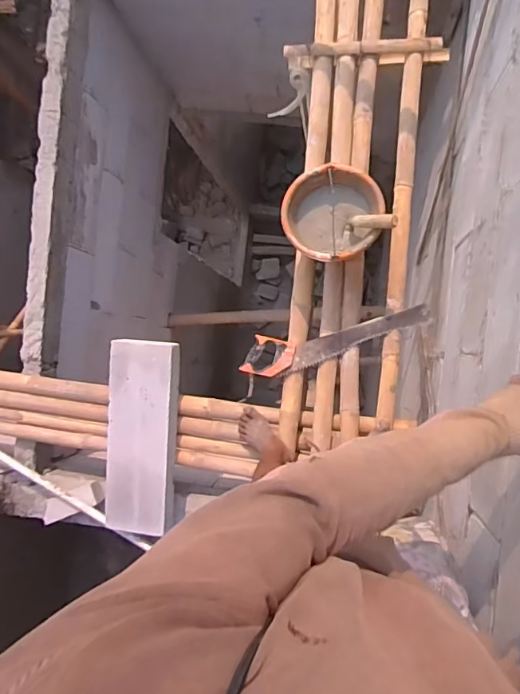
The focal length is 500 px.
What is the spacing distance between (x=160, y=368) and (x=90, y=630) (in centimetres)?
123.8

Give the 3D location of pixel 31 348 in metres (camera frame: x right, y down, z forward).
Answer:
(-0.794, 0.007, 1.732)

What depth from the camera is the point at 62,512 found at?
1.630 m

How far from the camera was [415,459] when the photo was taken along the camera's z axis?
1.560 feet

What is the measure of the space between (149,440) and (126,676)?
129.1 centimetres

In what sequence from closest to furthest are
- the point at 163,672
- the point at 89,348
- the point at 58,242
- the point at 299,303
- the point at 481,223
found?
the point at 163,672
the point at 481,223
the point at 299,303
the point at 58,242
the point at 89,348

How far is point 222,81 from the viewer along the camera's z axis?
2322mm

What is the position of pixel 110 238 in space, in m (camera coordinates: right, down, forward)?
(-0.625, -0.455, 2.082)

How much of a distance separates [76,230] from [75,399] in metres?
0.638

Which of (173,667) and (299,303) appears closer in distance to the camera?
(173,667)

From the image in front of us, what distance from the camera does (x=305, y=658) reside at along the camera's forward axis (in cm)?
26.7

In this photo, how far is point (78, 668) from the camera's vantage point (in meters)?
0.220

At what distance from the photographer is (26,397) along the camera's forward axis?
1696mm

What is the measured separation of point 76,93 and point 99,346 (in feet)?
3.229

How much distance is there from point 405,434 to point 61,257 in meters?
1.580

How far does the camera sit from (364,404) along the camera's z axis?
174.4 cm

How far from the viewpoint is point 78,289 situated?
6.319ft

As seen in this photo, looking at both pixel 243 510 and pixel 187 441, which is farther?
pixel 187 441

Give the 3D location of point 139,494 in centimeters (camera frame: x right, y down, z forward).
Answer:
(-36.2, 44.6, 150.3)

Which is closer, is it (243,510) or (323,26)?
(243,510)

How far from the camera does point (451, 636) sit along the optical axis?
39.7 centimetres

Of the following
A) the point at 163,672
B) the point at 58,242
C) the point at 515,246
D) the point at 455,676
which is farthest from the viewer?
the point at 58,242

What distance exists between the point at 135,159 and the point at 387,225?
4.499ft
